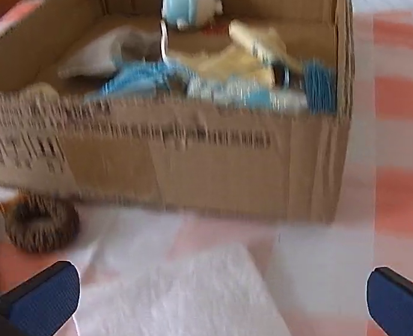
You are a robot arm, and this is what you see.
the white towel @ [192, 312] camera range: 21 centimeters
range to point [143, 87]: 28 centimeters
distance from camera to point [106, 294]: 22 centimeters
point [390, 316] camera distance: 12 centimeters
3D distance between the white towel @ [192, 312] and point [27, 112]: 14 centimeters
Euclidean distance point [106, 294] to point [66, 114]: 10 centimeters
